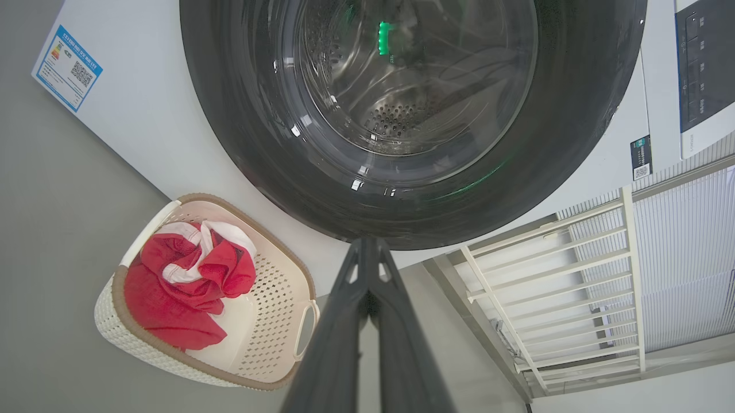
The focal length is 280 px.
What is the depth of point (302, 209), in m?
0.434
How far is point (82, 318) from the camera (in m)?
0.331
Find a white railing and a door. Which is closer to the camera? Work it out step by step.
White railing: pixel (546, 275), depth: about 144.9 cm
Door: pixel (258, 143), depth: about 41.6 cm
Depths: 41.6 < 144.9
Closer to the camera: door
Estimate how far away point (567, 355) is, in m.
1.673
